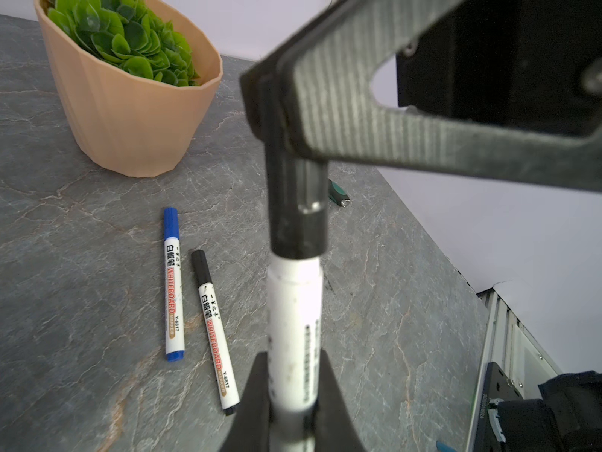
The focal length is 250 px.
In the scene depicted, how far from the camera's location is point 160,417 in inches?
7.24

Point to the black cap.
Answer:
[294, 219]

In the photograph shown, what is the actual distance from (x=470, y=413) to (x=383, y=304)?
177mm

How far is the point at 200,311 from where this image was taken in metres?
0.237

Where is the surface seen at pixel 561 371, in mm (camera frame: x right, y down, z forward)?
(561, 295, 591)

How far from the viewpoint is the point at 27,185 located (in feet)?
0.677

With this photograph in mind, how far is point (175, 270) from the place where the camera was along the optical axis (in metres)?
0.229

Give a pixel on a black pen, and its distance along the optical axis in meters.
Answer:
(215,333), 0.223 meters

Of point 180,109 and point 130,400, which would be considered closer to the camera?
point 130,400

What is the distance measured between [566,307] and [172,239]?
76.4 centimetres

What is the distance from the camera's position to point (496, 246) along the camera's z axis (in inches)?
23.37

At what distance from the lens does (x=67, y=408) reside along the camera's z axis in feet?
0.523

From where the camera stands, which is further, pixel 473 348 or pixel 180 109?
pixel 473 348

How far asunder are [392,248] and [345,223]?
11.0 cm

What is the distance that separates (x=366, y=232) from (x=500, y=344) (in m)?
0.337

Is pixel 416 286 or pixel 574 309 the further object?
pixel 574 309

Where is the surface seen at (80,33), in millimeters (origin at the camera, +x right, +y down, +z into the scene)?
(-161, -131, 173)

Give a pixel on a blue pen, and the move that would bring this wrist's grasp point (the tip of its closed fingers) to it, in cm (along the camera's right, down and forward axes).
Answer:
(173, 289), offset (-10.7, 0.3, 12.5)

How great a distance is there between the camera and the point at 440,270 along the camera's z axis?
53.3cm

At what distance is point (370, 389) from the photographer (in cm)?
29.8
